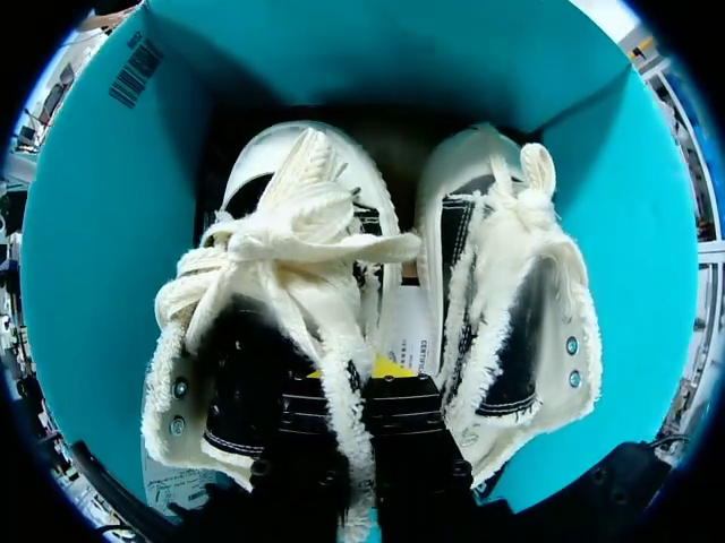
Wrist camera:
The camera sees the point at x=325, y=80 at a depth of 0.12 m.
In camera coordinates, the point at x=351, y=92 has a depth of 0.14 m.
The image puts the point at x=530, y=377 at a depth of 0.08 m.
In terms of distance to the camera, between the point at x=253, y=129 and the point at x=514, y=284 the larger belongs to the point at x=253, y=129.
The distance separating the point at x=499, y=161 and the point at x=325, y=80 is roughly 0.12 m.
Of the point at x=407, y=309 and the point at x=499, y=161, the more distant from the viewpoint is the point at x=407, y=309.
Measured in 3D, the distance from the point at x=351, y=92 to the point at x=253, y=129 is 0.08 m.
